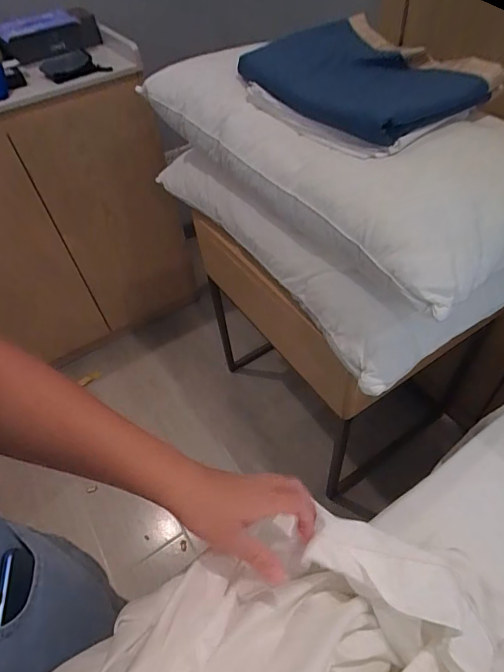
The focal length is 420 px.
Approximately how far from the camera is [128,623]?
331 mm

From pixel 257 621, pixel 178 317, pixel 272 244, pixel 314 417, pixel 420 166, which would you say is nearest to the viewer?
pixel 257 621

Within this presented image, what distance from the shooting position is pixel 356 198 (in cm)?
51.8

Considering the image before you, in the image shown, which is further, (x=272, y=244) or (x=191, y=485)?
(x=272, y=244)

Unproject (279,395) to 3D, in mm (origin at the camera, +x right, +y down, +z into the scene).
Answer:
(88, 189, 1333)

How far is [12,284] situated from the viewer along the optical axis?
1.212 m

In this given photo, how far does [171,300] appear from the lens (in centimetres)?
150.9

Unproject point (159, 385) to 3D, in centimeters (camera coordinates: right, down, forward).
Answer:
(-32.0, 17.1, 144.0)

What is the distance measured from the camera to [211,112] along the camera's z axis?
720 mm

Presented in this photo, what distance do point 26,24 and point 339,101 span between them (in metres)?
0.949

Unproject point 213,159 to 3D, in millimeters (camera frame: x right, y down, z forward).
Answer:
(-70, -319, 750)

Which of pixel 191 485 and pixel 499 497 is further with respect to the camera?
pixel 499 497

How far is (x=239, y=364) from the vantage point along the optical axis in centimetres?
140.0

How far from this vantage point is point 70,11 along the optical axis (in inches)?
40.58

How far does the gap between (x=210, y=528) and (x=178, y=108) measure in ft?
2.380

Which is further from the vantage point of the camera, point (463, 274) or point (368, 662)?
point (463, 274)

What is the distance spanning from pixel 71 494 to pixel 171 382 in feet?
1.486

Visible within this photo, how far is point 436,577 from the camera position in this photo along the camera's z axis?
334mm

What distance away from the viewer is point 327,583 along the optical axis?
389 millimetres

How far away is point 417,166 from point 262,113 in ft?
0.947

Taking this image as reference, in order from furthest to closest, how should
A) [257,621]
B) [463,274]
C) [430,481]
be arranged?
[430,481]
[463,274]
[257,621]

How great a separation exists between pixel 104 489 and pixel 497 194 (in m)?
1.165

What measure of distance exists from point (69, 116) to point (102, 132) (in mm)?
77
